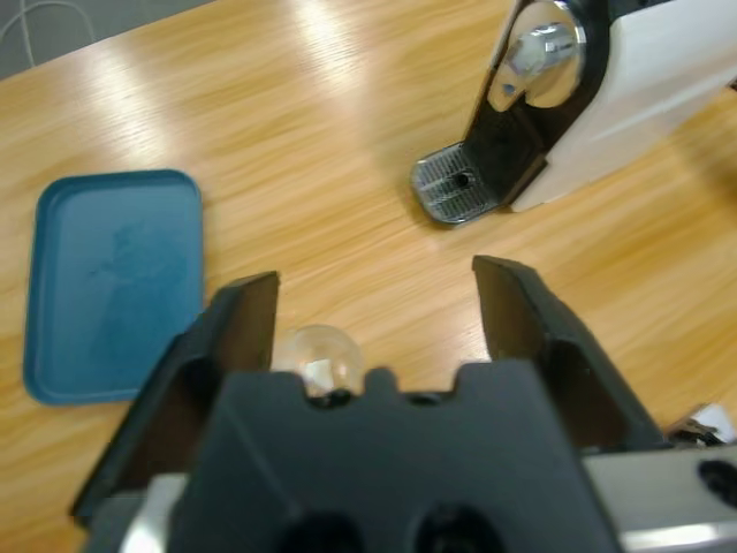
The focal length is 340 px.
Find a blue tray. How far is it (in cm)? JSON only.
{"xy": [116, 265], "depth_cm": 35.3}
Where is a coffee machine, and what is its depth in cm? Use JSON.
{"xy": [592, 80], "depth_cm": 21.6}
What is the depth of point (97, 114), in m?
0.39
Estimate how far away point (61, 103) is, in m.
0.39
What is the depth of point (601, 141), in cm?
28.1
